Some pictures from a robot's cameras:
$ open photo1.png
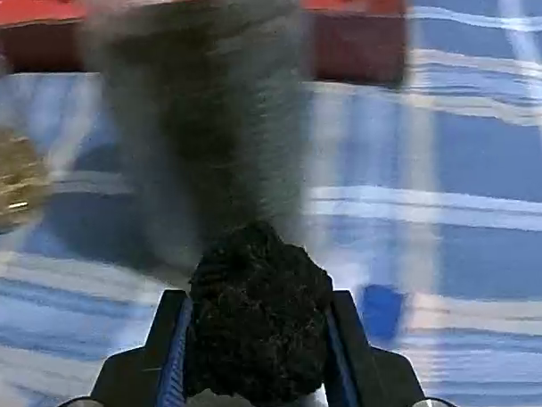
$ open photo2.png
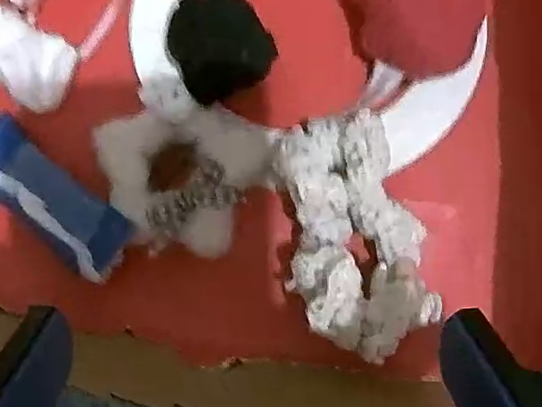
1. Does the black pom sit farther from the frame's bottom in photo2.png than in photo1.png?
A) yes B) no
A) yes
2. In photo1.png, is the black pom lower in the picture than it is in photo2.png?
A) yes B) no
A) yes
